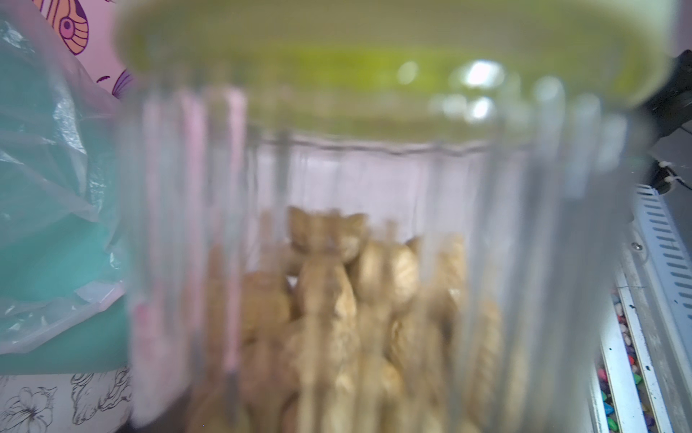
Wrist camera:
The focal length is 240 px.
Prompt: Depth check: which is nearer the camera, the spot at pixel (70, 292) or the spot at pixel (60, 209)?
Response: The spot at pixel (60, 209).

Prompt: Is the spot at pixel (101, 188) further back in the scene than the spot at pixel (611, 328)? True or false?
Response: False.

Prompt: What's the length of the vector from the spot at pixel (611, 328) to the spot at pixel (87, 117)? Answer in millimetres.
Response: 497 mm.

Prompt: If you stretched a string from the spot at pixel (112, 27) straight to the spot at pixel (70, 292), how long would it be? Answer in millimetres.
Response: 512 mm.

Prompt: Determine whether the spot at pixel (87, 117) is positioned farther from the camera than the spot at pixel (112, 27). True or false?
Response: False.

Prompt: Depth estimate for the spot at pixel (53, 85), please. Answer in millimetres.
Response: 143 mm.

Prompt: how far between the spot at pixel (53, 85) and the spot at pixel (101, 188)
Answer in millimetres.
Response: 60 mm.

